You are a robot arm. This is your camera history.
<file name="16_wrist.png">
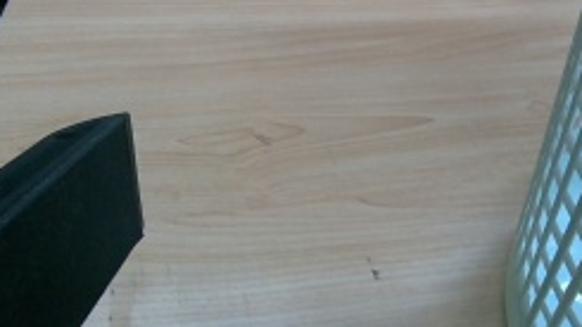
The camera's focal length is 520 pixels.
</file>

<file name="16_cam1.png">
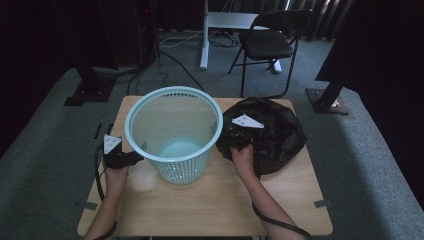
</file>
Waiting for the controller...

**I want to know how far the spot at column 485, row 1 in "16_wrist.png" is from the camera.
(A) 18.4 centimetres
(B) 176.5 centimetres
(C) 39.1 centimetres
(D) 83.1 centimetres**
C

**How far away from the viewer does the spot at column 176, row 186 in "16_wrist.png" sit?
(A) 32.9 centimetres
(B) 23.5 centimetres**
B

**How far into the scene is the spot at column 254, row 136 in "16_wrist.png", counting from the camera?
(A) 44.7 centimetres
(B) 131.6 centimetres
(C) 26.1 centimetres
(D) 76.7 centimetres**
C

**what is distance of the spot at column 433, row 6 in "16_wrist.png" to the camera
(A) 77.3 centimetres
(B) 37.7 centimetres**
B

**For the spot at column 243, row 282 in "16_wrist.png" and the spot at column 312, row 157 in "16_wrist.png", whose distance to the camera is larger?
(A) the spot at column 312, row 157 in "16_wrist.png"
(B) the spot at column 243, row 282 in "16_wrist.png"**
A

